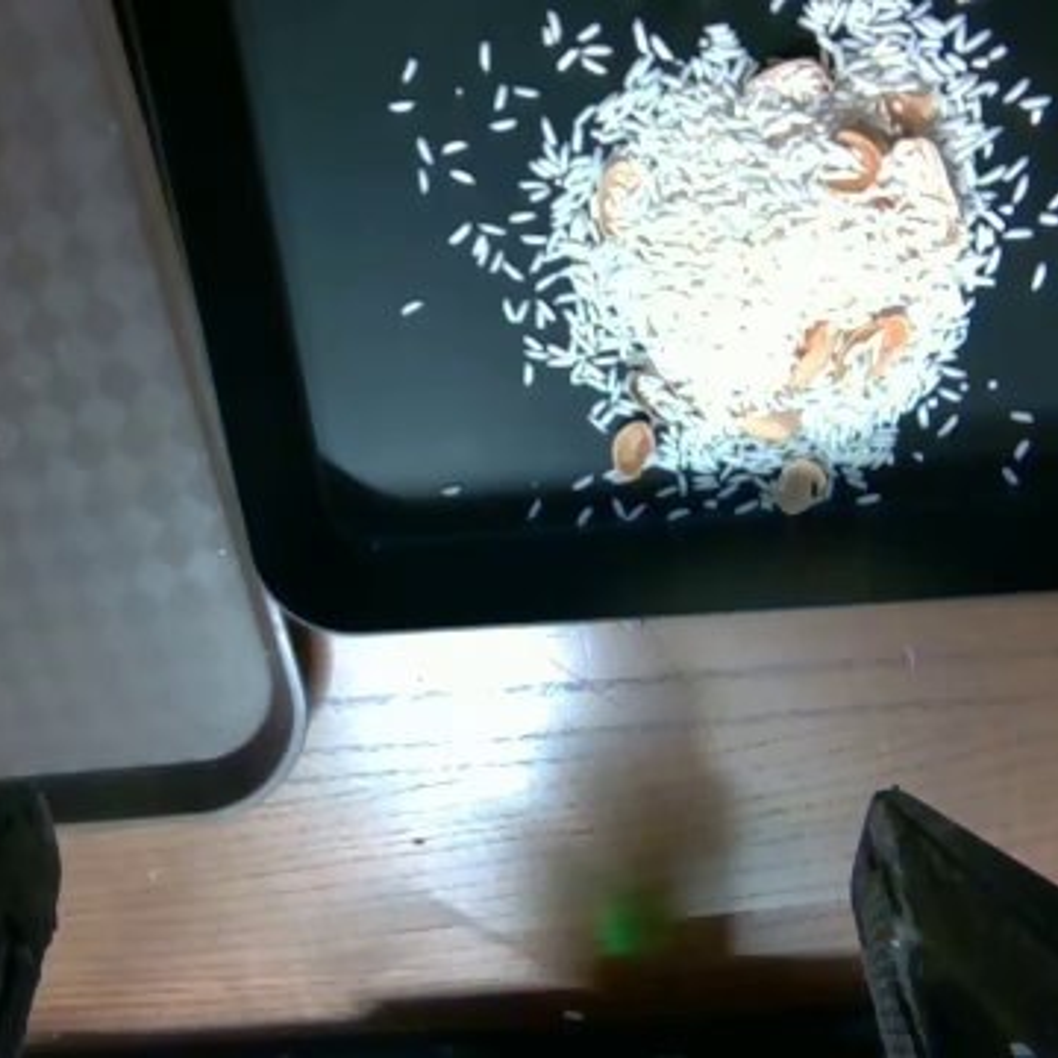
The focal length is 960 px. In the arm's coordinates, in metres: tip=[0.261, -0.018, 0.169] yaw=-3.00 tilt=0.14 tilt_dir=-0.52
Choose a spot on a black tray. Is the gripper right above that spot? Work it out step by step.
Black tray: at (377, 401)
Going straight down, the gripper lands at: (521, 432)
Gap right in the picture ≈ -0.040 m
Gap up in the picture ≈ 0.007 m
Picture right, in the arm's axes = (cos(yaw), sin(yaw)) = (cos(-3.00), sin(-3.00)) = (-0.990, -0.141)
Picture up, in the arm's axes = (-sin(yaw), cos(yaw)) = (0.141, -0.990)
Move = gap right * picture right + gap up * picture up = -0.040 * (-0.990, -0.141) + 0.007 * (0.141, -0.990) = (0.041, -0.001) m
Goal = tip + move = (0.261, -0.018) + (0.041, -0.001) = (0.302, -0.019) m
Distance to move = sqrt(0.041^2 + (-0.001)^2) = 0.041 m
Lined up (within 0.02 m)? 0.041 >= 0.02, so no
